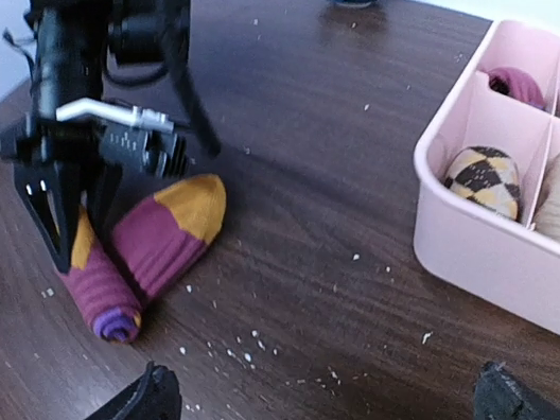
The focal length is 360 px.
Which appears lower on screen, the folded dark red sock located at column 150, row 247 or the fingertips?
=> The fingertips
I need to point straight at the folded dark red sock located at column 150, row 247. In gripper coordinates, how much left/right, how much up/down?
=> Left by 113 millimeters and down by 30 millimeters
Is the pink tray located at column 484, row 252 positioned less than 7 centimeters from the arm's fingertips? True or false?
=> False
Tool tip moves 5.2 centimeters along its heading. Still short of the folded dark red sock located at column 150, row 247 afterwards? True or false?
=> True
